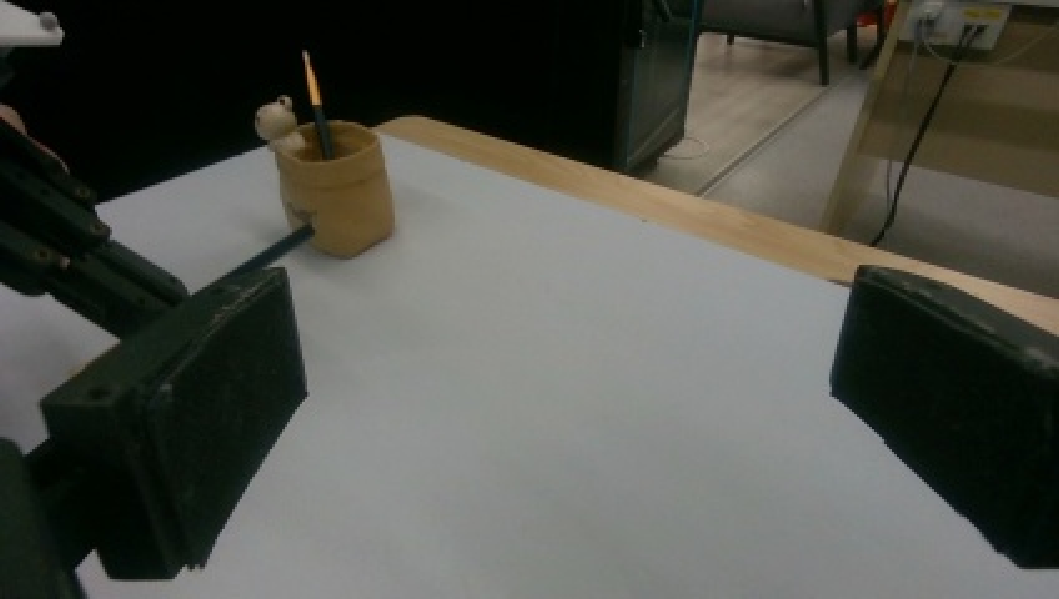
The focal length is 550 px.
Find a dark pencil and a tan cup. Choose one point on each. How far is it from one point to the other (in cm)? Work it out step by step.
Dark pencil: pixel (318, 103), depth ≈ 39.9 cm
Tan cup: pixel (335, 195), depth ≈ 37.1 cm
Offset across the image ≈ 7.7 cm
Depth offset = 39.9 − 37.1 = 2.8 cm
Straight-line distance = √(offset across the image² + depth offset²) = √(7.7² + 2.8²) = 8.2 cm
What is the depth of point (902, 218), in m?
1.78
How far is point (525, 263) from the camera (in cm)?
39.2
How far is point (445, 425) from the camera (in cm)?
27.9
